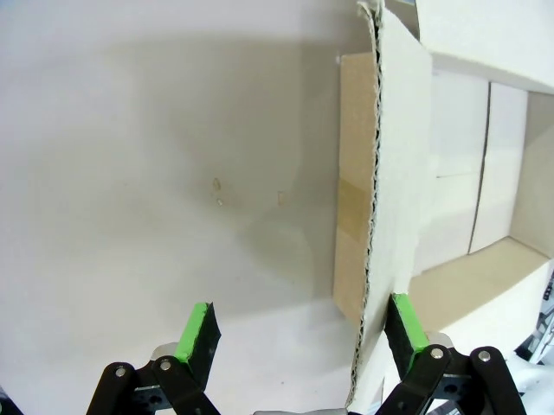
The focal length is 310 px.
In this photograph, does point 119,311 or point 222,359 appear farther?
point 222,359

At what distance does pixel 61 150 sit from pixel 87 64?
6.7cm

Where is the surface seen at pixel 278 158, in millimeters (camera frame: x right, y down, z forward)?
(1, -44, 257)

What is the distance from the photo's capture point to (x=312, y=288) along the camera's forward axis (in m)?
0.32

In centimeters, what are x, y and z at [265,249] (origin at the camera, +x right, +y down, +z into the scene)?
(-1.0, 3.4, 28.2)

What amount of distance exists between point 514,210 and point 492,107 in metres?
0.19

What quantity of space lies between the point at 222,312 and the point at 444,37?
0.969 feet

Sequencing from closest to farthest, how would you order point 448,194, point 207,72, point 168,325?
point 207,72
point 168,325
point 448,194

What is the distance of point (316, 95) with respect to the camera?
248 mm

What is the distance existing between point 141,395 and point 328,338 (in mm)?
305

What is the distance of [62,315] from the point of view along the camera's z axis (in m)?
0.23

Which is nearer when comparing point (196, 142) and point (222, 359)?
point (196, 142)

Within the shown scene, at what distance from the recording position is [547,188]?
342mm

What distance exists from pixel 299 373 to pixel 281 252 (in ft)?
0.61

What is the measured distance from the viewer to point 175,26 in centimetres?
19.3

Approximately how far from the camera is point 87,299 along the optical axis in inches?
9.45

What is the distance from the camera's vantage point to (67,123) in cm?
19.0

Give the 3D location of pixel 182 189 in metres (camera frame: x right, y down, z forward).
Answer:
(-0.074, -0.018, 0.238)

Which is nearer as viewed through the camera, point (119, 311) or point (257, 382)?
point (119, 311)

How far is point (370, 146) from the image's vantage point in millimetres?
226

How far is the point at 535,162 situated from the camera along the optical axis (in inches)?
14.05

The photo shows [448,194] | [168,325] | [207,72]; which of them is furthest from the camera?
[448,194]

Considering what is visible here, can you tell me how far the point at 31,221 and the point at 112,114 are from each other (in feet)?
0.37
